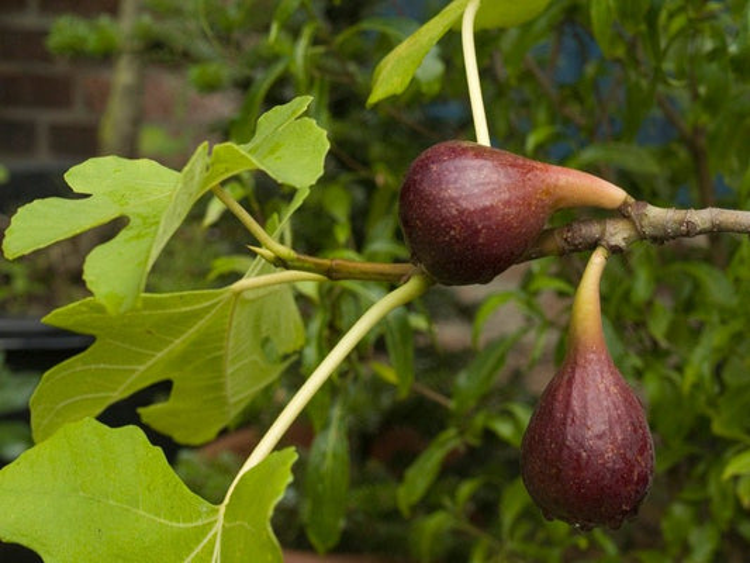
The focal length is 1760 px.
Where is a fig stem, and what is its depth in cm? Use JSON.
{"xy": [329, 368], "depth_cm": 52.9}
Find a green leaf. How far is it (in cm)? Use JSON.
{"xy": [178, 353], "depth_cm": 63.1}
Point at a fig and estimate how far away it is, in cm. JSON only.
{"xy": [588, 428], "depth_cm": 50.1}
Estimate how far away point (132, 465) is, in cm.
52.2
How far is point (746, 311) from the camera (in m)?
0.85
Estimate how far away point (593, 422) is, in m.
0.50
